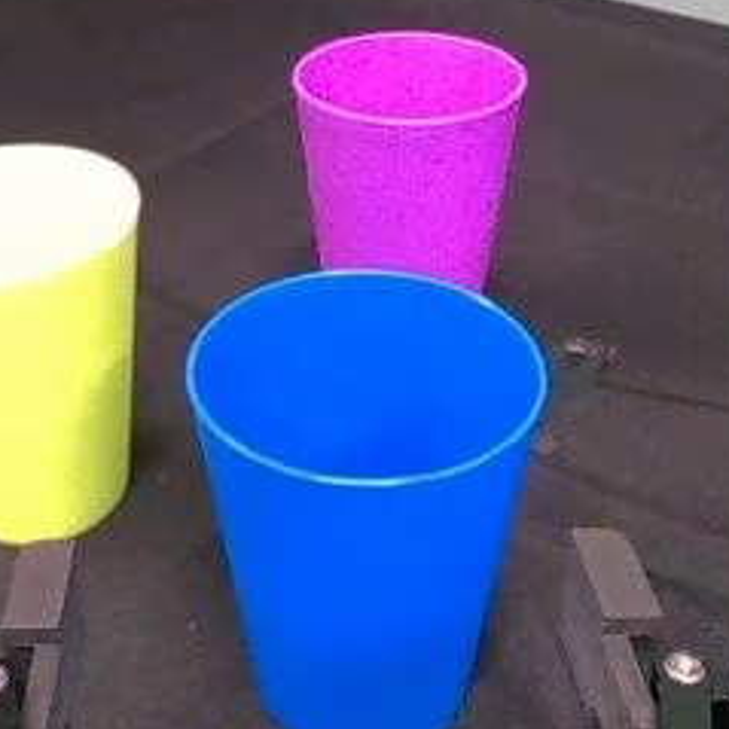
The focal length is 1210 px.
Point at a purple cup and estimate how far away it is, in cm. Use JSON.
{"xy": [395, 187], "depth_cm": 31.3}
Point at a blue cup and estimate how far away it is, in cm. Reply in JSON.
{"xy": [367, 401], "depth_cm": 25.6}
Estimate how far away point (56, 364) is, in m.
0.258
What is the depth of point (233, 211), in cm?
43.1
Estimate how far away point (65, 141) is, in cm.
48.7
